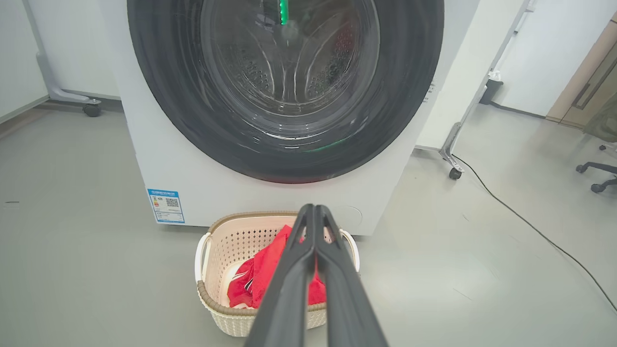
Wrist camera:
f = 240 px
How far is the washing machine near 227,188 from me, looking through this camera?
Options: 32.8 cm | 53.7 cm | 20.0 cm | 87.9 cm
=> 53.7 cm
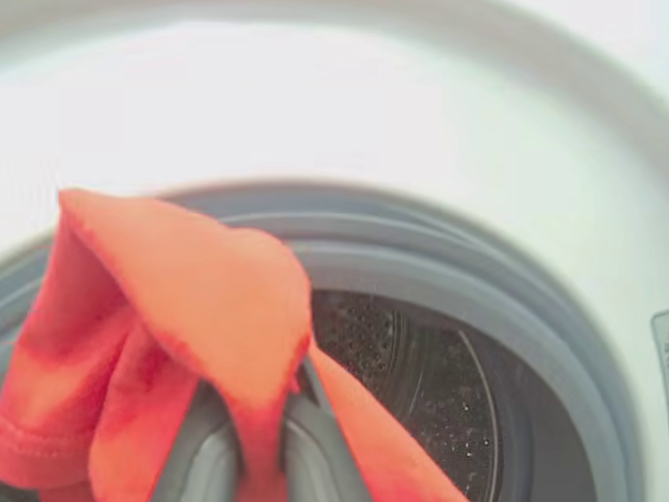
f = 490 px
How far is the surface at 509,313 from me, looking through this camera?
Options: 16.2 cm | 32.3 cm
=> 16.2 cm
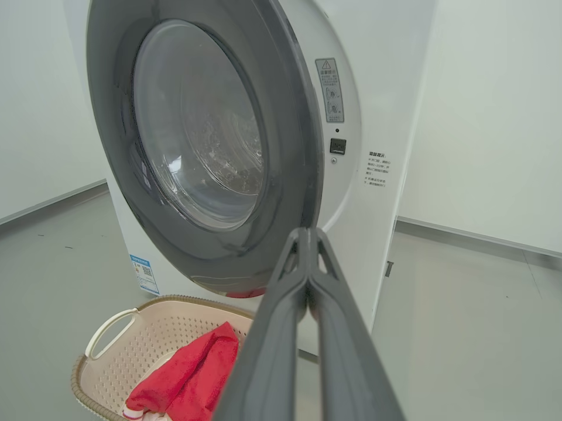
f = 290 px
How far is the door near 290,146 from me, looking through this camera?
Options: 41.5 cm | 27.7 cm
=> 27.7 cm
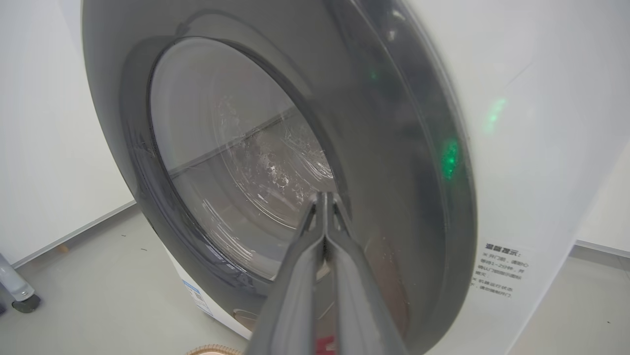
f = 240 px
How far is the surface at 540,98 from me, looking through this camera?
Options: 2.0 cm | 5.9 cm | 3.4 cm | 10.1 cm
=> 10.1 cm
